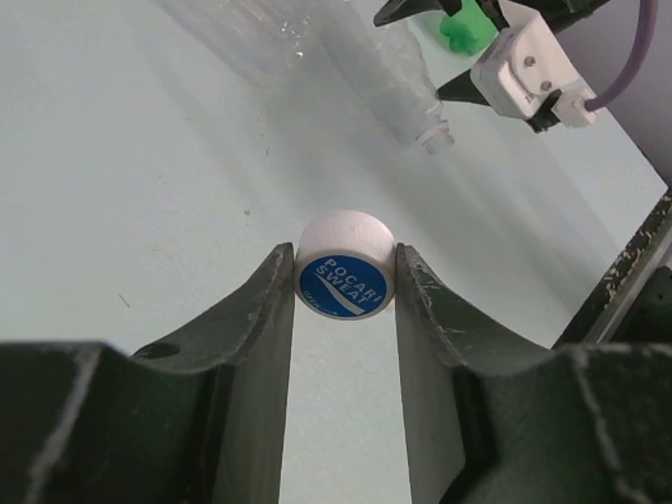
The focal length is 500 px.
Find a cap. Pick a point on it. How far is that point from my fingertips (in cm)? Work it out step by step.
Where the fingertips would meet: pixel (347, 259), depth ~ 14.9 cm
Cap: pixel (344, 263), depth ~ 13.3 cm
Ahead = object depth - fingertip depth = 13.3 - 14.9 = -1.6 cm
Right of the fingertips ~ -0.1 cm
Down from the fingertips ~ -0.1 cm
Total distance = sqrt(ahead**2 + right**2 + down**2) = sqrt((-1.6)**2 + (-0.1)**2 + (-0.1)**2) = 1.6 cm
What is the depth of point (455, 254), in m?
0.448
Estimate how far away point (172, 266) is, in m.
0.333
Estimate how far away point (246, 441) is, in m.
0.079
